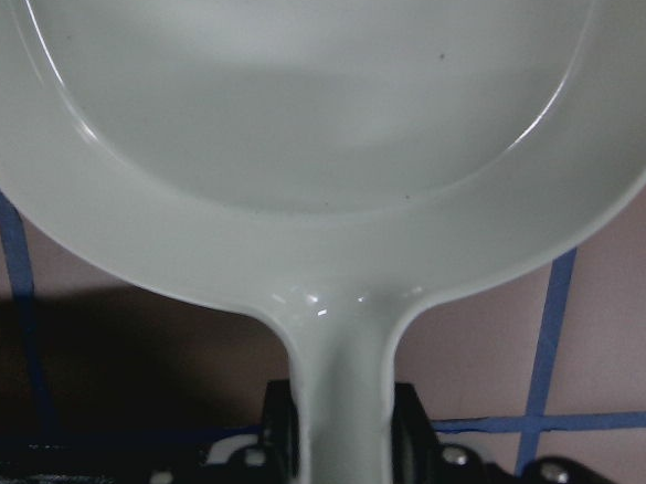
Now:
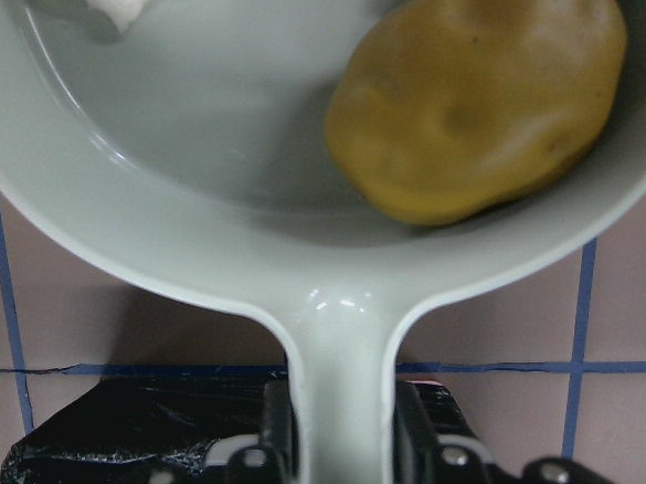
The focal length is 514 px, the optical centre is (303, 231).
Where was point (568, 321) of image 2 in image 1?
[524, 352]
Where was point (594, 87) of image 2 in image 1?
out of view
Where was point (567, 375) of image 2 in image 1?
[516, 435]
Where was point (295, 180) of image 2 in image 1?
out of view
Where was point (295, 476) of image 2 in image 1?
moved
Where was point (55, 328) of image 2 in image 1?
out of view
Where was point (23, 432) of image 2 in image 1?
out of view
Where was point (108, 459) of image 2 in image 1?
out of view
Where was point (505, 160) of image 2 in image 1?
out of view
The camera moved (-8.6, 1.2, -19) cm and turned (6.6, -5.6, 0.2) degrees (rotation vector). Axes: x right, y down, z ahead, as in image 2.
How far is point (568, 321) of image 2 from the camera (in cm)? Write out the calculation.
In image 1: (524, 352)
Lens distortion: small
With the camera's turn undone = (524, 352) rotated by (-6.6, 5.6, -0.2) degrees = (596, 424)
Disparity in y = 424 − 321 = 103 px
Pixels from centre = 424 − 231 = 193 px
Depth = (focal length × move down − pixels from centre × move ahead) ÷ disparity = (514 × 1.2 − 193 × (-19)) ÷ 103 = (616.8 − (-3667)) ÷ 103 = 4283.8 ÷ 103 = 41.6 cm
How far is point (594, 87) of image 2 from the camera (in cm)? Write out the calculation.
In image 1: out of view, so can't triangulate
Estimated depth ≈ 13.3 cm
